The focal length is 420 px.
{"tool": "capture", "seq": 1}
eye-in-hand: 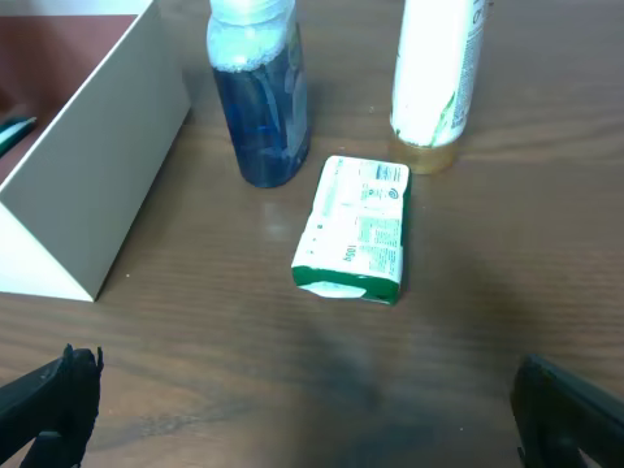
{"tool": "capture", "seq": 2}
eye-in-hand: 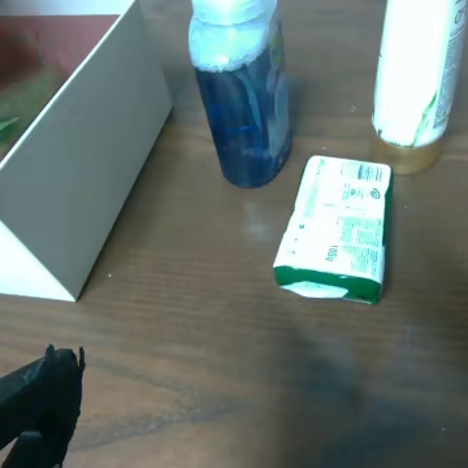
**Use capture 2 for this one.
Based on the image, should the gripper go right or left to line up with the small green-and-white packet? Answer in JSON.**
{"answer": "right"}

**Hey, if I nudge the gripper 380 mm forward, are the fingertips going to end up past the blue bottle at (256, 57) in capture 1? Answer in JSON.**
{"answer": true}

